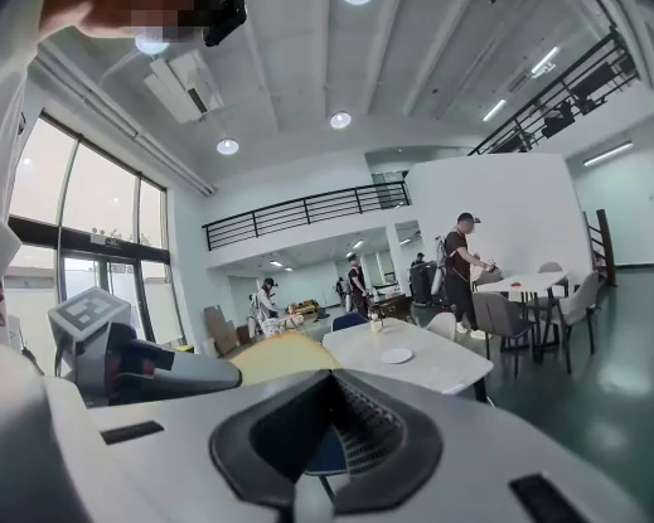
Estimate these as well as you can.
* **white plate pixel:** (397, 356)
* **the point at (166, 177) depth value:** 3.77 metres.
